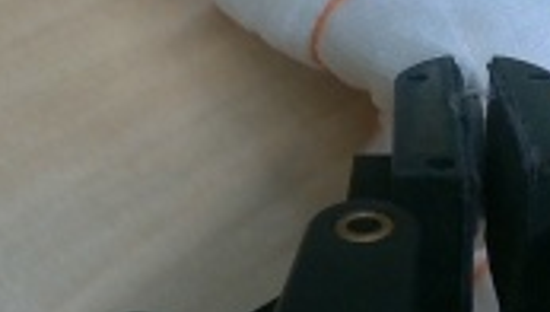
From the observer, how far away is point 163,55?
0.512 feet

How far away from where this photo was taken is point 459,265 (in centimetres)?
7.7

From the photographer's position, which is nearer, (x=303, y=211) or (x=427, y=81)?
(x=427, y=81)

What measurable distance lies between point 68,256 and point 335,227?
0.264 feet

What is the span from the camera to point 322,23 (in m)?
0.11

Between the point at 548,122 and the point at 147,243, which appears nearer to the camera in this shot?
the point at 548,122

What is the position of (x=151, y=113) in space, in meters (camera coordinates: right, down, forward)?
(-0.025, -0.009, 0.151)

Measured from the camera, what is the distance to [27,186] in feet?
0.48

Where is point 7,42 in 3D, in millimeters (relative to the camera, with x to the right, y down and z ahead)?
(-56, -25, 158)

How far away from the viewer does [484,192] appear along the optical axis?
92 mm

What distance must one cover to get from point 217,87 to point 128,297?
0.05 meters

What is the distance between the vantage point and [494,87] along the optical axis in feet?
0.30

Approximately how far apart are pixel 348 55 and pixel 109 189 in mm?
59

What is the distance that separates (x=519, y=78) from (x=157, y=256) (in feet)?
0.26

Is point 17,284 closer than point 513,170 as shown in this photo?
No

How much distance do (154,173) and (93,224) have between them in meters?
0.01

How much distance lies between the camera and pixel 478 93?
9.8cm

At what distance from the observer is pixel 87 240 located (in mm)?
140

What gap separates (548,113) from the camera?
0.271 ft

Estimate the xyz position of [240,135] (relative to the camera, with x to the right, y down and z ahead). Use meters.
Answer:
(-0.007, -0.005, 0.148)

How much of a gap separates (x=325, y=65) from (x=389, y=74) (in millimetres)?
17
